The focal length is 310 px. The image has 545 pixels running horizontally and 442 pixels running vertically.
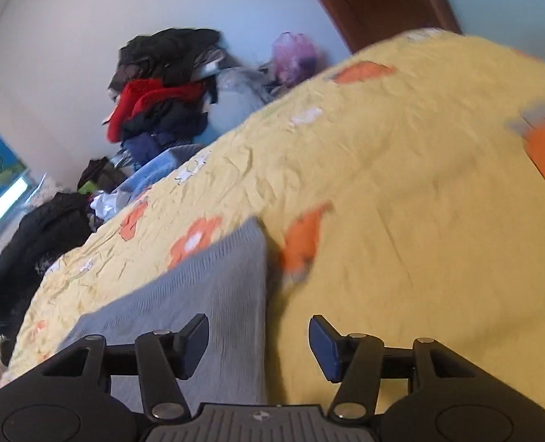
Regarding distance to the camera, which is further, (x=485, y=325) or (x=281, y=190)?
(x=281, y=190)

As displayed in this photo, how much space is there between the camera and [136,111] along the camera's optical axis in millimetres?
1624

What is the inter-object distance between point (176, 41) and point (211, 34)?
0.999 ft

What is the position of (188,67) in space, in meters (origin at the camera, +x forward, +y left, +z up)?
(1.737, 0.512, 0.983)

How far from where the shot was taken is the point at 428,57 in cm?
42.0

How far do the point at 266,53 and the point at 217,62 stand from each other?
1.515ft

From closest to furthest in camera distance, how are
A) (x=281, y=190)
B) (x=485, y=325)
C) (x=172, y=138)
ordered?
(x=485, y=325) → (x=281, y=190) → (x=172, y=138)

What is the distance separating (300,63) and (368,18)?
0.68m

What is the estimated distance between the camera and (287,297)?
0.25 m

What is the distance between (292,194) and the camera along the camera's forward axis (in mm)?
359

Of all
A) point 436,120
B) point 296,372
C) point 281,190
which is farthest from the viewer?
point 281,190

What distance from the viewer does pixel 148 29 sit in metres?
1.94

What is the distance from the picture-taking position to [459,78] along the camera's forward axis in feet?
1.07

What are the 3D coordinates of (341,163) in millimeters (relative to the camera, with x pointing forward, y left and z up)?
(345, -79, 66)

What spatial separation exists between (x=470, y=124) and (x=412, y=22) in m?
2.23

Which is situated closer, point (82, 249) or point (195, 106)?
point (82, 249)

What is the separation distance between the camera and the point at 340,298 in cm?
21.8

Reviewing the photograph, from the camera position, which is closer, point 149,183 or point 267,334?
point 267,334

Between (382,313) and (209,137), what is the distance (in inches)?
70.19

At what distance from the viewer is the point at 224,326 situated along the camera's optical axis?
0.25m

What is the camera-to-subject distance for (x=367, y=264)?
8.79 inches

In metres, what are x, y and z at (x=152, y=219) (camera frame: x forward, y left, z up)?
(0.597, 0.242, 0.005)

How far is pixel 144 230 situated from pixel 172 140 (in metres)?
1.27
